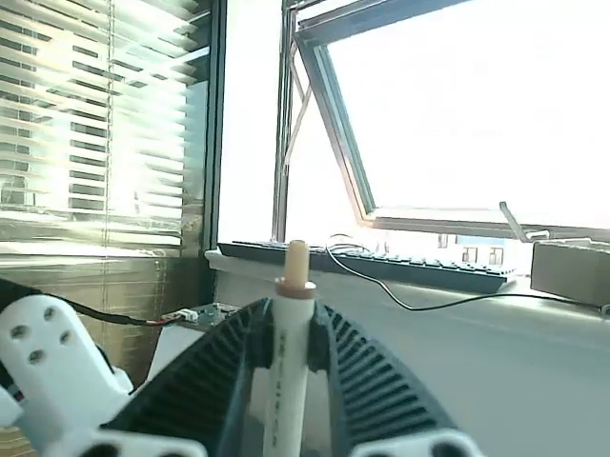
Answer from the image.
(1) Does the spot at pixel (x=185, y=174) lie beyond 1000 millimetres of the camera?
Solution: No
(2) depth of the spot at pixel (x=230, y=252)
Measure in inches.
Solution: 29.6 inches
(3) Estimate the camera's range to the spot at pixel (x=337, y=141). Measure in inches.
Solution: 43.0 inches
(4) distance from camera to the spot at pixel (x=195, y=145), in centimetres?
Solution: 83.2 centimetres
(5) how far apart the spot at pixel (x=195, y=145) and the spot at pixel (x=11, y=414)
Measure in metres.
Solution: 0.739 metres
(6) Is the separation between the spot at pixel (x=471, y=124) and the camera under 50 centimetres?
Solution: No
